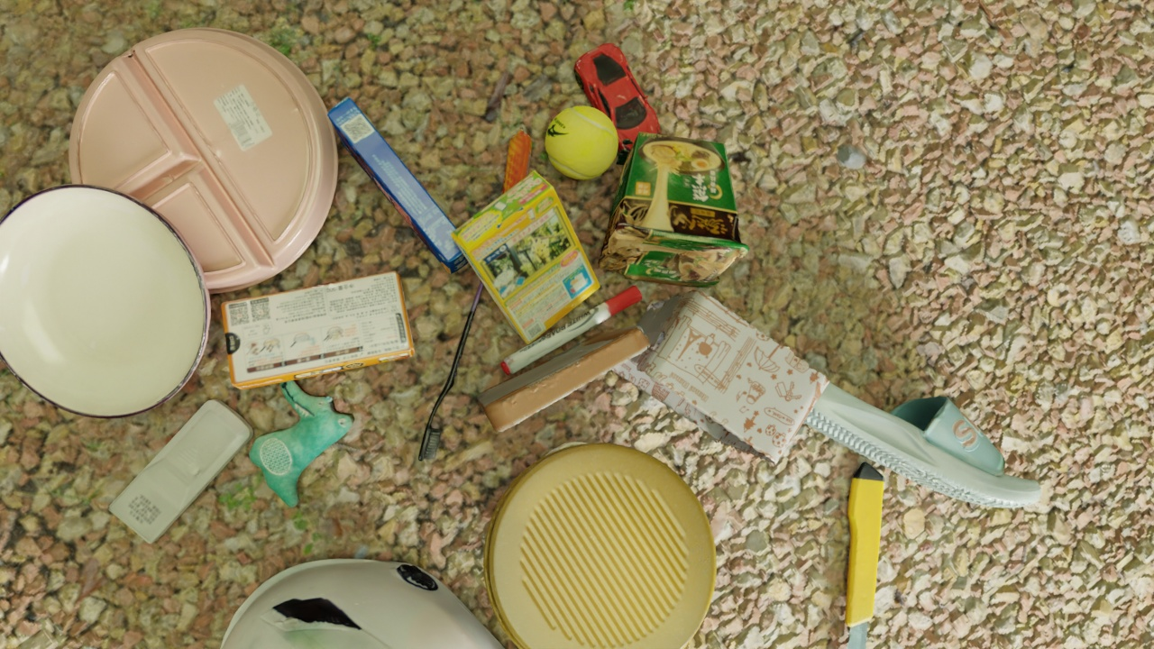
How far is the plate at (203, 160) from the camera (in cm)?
70.5
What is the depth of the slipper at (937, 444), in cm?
75.0
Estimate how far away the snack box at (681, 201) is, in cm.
73.1
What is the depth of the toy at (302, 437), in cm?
71.7
